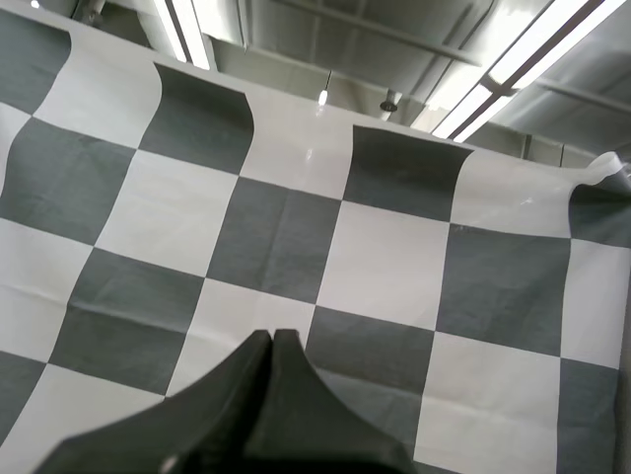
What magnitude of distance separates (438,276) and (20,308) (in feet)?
1.794

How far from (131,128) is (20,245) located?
0.221 m

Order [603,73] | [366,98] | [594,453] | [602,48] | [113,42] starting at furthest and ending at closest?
[366,98]
[603,73]
[602,48]
[113,42]
[594,453]

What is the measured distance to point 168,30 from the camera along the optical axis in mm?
2413

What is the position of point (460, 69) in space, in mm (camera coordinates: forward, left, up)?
(2377, -897, 1073)

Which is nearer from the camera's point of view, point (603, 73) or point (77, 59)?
point (77, 59)

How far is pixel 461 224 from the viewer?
543 mm

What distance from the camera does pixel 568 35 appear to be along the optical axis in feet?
5.681

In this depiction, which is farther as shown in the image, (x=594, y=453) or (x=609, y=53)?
(x=609, y=53)

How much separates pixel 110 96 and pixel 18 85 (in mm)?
131

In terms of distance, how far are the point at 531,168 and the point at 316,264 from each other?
0.342 m

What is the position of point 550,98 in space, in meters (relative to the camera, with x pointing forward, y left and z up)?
(2.462, -1.516, 0.928)

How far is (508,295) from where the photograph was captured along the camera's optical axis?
1.655 ft

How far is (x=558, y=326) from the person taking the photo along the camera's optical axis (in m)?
0.491

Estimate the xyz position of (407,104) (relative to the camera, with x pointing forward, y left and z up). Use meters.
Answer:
(3.144, -0.743, 1.128)

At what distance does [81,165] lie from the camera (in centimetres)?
54.9

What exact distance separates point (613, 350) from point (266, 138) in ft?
1.807

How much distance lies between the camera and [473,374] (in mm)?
481

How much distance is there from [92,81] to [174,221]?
10.49 inches

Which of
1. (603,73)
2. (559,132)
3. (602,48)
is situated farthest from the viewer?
(559,132)

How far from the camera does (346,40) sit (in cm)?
241.6

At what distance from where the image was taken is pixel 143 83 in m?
0.587

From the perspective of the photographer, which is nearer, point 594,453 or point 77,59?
point 594,453
